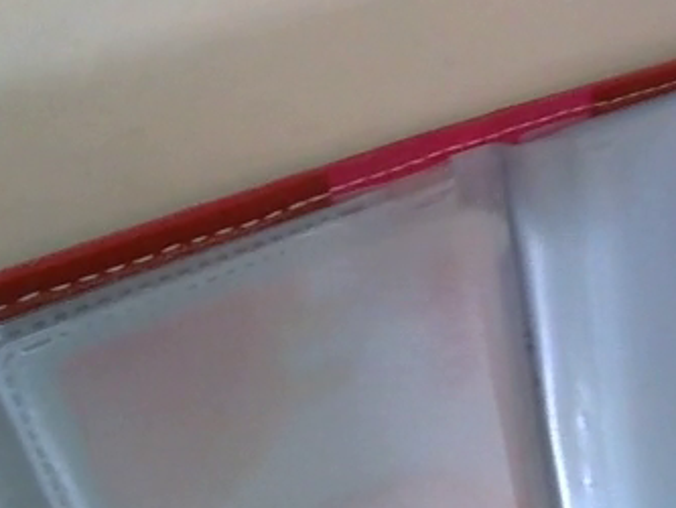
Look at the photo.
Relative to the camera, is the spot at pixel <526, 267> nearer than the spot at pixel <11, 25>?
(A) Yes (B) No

B

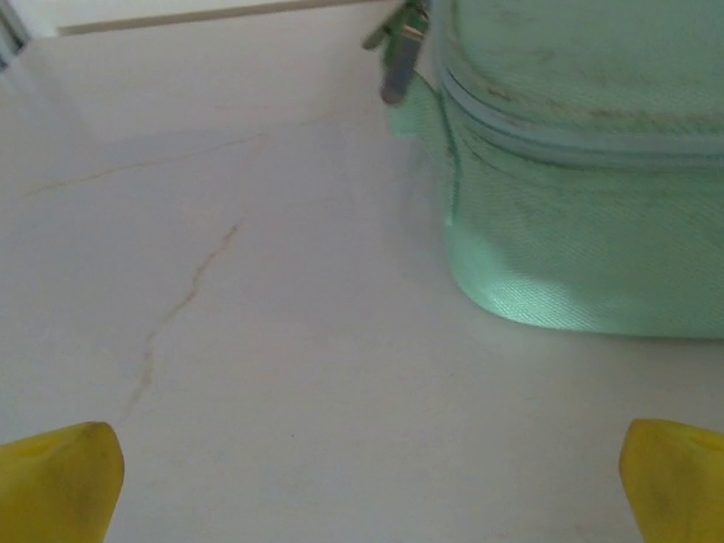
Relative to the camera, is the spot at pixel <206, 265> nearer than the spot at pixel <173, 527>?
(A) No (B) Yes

A

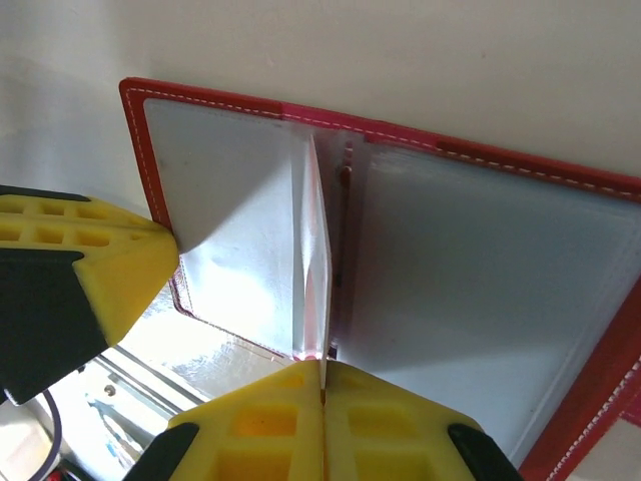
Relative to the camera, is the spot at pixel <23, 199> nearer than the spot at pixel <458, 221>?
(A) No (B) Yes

A

